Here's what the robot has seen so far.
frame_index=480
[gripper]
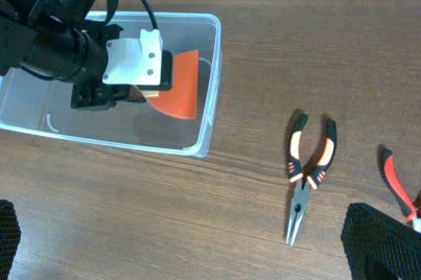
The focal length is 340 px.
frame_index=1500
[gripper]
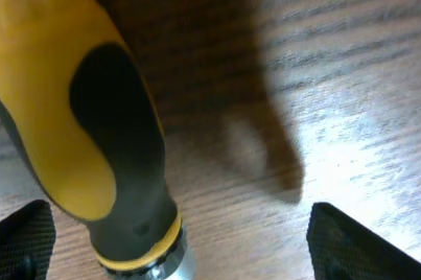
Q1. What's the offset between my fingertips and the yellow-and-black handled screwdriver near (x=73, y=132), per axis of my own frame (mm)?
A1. 19 millimetres to the left / 39 millimetres up / 18 millimetres back

